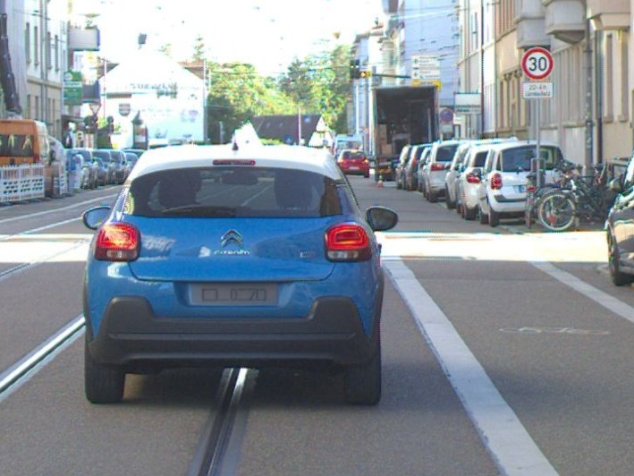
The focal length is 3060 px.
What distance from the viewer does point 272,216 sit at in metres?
16.6

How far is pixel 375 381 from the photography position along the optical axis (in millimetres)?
16851

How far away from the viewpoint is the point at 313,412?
55.8 ft

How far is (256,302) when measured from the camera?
16457 millimetres

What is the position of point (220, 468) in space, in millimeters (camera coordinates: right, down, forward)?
(-443, 1049, 14108)

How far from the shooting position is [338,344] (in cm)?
1651

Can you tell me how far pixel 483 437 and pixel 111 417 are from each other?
6.83 feet

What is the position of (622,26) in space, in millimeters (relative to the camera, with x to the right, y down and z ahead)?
(7867, -5406, 78633)

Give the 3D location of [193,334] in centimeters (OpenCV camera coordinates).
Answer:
(-66, 51, 1643)

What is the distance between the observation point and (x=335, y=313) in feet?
54.1

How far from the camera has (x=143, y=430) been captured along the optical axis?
1581 cm

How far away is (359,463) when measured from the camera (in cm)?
1444

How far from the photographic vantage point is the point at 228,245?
54.2 ft
